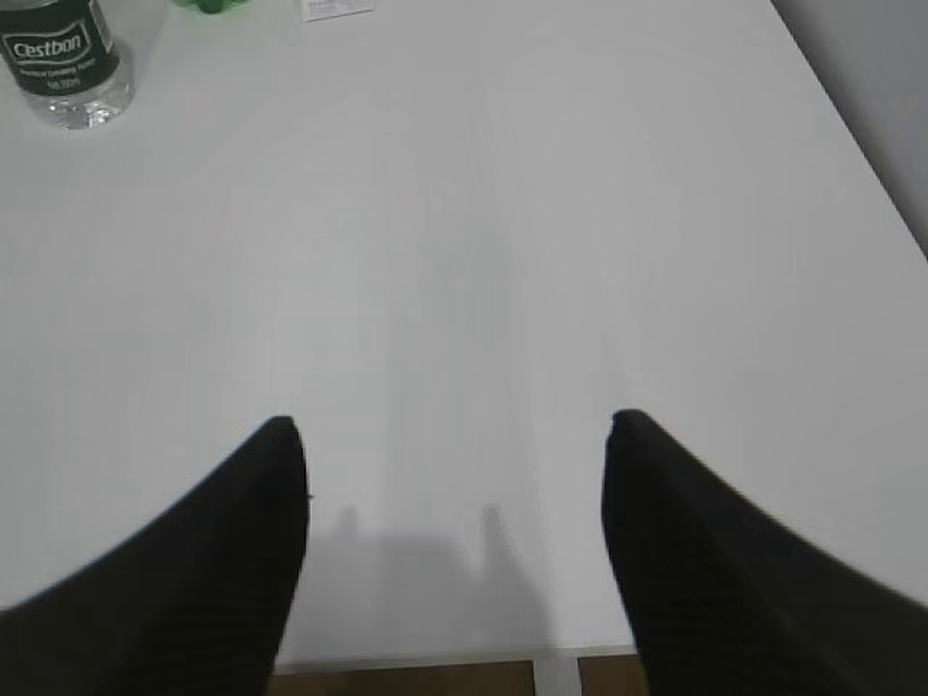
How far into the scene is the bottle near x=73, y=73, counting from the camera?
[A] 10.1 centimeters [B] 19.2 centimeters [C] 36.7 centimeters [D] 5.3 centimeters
[C]
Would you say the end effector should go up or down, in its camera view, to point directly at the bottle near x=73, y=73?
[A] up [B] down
[A]
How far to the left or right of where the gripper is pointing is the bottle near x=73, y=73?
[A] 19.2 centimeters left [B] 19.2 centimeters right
[A]
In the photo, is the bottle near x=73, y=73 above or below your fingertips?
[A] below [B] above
[B]
